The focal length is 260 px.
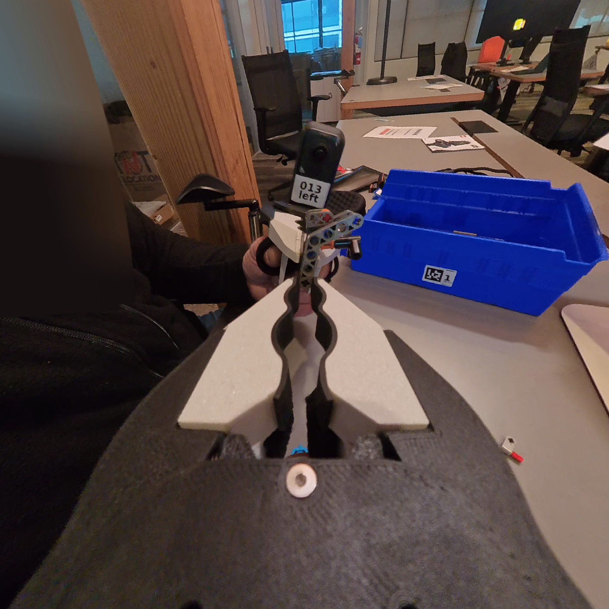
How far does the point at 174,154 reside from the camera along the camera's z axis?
0.559 metres

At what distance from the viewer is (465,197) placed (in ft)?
1.487

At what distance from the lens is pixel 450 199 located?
0.467 metres

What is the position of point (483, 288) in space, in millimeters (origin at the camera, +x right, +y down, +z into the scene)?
(243, -22, 346)

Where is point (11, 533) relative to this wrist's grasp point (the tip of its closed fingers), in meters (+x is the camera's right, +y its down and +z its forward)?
(-0.184, 0.159, 0.008)

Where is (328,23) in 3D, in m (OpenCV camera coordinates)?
(0.425, -4.987, 4.531)

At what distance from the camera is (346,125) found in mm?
1389

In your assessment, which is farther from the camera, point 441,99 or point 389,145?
point 441,99

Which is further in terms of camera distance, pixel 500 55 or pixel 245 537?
pixel 500 55

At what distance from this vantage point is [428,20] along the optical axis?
15.814 feet

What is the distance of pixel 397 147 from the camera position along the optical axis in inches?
39.54

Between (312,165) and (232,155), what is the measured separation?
418 mm

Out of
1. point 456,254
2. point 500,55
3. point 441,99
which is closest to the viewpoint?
point 456,254

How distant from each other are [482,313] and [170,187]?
69.1 cm

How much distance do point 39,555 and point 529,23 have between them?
23.939 feet

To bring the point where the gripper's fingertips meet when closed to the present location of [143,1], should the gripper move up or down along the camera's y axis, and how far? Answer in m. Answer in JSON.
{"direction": "up", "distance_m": 0.465}

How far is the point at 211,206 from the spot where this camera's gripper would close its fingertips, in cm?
49.6

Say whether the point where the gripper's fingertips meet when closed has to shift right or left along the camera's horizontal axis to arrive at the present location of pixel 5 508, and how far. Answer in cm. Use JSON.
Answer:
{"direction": "left", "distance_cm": 18.7}

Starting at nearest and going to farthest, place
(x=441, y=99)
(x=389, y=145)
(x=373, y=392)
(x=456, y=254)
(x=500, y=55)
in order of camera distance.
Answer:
1. (x=373, y=392)
2. (x=456, y=254)
3. (x=389, y=145)
4. (x=441, y=99)
5. (x=500, y=55)

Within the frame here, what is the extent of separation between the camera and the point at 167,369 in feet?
0.971

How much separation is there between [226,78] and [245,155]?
0.149 m

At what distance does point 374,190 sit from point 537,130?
2.398m

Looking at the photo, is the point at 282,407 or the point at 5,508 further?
the point at 5,508

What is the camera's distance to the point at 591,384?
0.270 m

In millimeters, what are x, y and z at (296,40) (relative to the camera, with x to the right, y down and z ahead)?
(-146, -4957, 4797)

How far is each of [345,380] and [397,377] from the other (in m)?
0.016

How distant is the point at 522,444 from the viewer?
236 millimetres
